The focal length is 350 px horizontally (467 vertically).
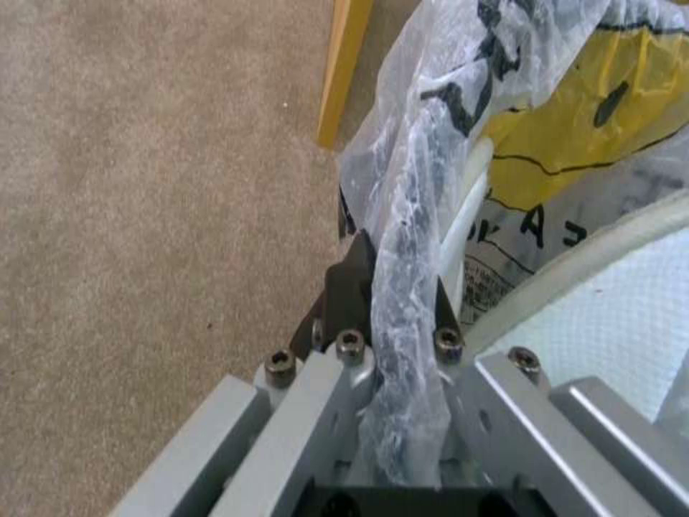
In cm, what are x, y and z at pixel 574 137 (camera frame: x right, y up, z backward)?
(11.4, 4.6, -17.3)

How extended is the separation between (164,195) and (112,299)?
0.110 metres

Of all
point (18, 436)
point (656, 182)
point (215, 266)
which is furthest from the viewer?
point (215, 266)

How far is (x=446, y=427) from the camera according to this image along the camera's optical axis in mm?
97

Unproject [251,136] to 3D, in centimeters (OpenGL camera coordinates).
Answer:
(-12.9, 13.1, -49.0)

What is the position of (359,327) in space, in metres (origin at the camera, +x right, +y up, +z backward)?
(0.005, -0.016, -0.109)

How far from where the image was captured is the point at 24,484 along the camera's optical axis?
28.5 centimetres

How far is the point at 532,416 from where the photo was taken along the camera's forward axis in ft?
0.244

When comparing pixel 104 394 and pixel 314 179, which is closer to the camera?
pixel 104 394

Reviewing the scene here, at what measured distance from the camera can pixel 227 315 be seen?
385 millimetres

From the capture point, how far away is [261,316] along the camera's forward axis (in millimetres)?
396

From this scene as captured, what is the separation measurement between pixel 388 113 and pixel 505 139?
6.5cm

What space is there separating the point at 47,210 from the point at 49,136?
80 mm

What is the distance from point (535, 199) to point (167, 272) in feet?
1.170

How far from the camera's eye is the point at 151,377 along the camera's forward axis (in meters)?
0.341

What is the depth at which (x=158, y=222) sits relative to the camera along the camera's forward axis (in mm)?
404

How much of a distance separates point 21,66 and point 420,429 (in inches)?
22.72

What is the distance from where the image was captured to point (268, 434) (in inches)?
2.84

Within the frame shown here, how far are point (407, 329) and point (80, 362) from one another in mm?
353

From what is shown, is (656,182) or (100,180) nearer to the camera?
(656,182)

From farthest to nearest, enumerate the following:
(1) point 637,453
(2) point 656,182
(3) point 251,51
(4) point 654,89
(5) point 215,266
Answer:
(3) point 251,51
(5) point 215,266
(2) point 656,182
(4) point 654,89
(1) point 637,453

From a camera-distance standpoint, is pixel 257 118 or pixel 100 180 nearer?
pixel 100 180

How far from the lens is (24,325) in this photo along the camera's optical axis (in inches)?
12.87
